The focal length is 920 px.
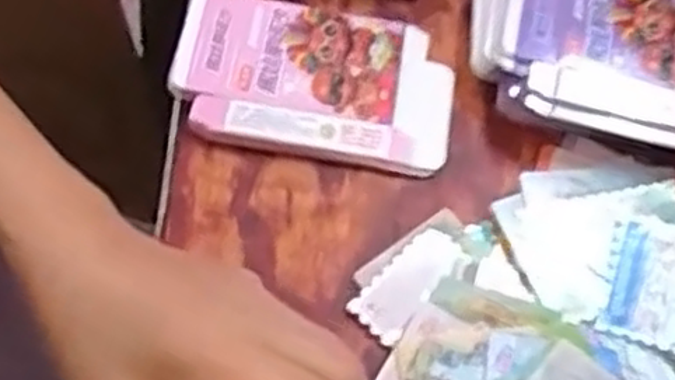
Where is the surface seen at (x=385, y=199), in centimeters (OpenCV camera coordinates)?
(2.6, 0.5, 48.6)

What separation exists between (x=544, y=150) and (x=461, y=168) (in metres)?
0.046

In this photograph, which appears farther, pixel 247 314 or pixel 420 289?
pixel 420 289

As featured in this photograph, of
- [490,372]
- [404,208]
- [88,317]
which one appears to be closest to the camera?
[88,317]

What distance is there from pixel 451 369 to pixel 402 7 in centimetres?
21.3

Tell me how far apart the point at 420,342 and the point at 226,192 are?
0.423 ft

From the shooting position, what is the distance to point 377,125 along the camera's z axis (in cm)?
48.8

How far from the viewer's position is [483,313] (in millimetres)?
447

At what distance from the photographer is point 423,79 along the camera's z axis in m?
0.506

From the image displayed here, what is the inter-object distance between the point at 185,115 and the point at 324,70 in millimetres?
79

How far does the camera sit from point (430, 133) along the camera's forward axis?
489mm

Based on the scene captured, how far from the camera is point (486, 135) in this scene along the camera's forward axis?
0.510m

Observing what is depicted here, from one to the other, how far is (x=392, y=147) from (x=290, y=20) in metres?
0.093

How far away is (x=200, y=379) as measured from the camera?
340 millimetres

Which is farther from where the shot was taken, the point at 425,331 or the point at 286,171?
the point at 286,171

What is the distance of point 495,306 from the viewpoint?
449 millimetres

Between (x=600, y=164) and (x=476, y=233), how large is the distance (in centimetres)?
7.9

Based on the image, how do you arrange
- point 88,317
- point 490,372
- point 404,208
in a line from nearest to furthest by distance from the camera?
point 88,317 → point 490,372 → point 404,208

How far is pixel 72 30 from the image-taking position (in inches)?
25.95

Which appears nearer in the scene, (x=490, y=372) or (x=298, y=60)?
(x=490, y=372)

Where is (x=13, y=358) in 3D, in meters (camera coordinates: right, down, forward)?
(-0.153, 0.079, 0.432)

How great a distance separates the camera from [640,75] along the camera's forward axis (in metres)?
0.489

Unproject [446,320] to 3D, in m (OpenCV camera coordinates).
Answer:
(0.052, 0.062, 0.443)
